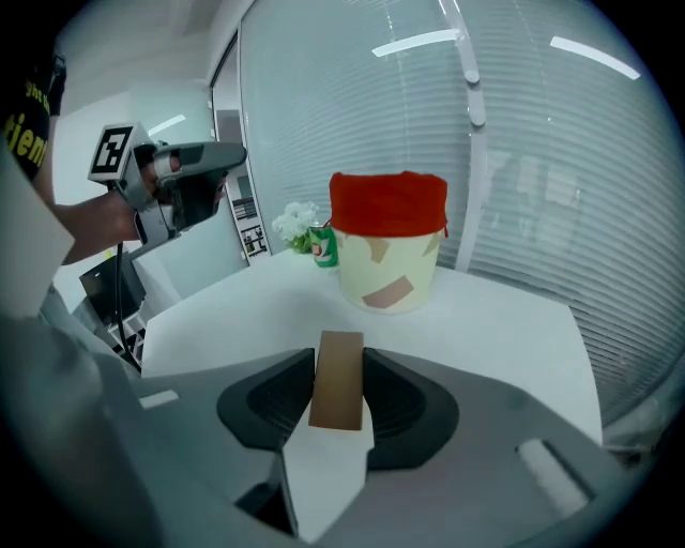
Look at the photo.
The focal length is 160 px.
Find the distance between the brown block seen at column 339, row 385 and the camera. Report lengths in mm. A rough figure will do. I'd say 92 mm.
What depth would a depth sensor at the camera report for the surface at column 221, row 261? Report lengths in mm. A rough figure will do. Maybe 1550 mm.
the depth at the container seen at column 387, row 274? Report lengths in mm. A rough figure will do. The depth is 214 mm.
